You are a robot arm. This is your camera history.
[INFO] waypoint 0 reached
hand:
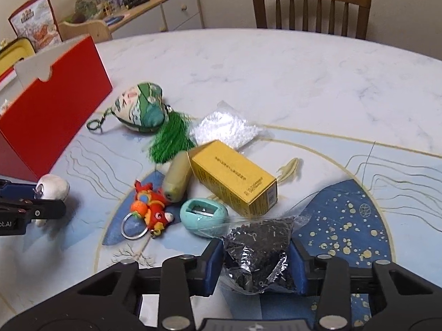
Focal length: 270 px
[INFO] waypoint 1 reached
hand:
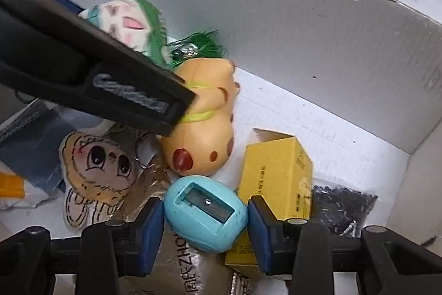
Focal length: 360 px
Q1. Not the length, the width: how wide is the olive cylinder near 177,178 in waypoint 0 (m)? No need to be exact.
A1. Roughly 0.02 meters.

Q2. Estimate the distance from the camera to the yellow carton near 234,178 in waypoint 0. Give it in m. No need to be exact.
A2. 0.20 meters, roughly.

